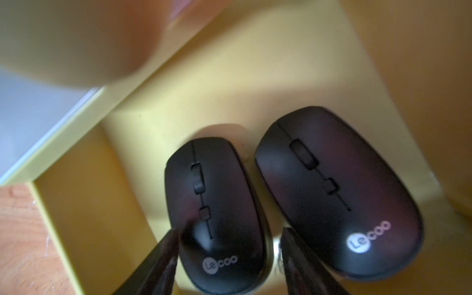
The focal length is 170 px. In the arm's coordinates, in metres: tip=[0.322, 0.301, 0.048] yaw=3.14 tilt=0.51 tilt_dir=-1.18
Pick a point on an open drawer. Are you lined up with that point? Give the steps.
Open drawer: at (230, 76)
Where the gripper would land: (232, 238)
Offset right in the image ≈ -0.007 m
Offset up in the image ≈ 0.098 m
Image right, in the arm's axes = (cos(yaw), sin(yaw)) = (cos(3.14), sin(3.14)) = (-1.000, 0.002)
Image up, in the arm's axes = (-sin(yaw), cos(yaw)) = (-0.002, -1.000)
Move = offset right × image right + offset up × image up = -0.007 × (-1.000, 0.002) + 0.098 × (-0.002, -1.000) = (0.007, -0.098) m
Goal = tip + move = (0.322, 0.301) + (0.007, -0.098) = (0.329, 0.203) m
Distance to move = √(0.007² + (-0.098)²) = 0.098 m
Lined up (within 0.02 m)? 0.098 ≥ 0.02, so no
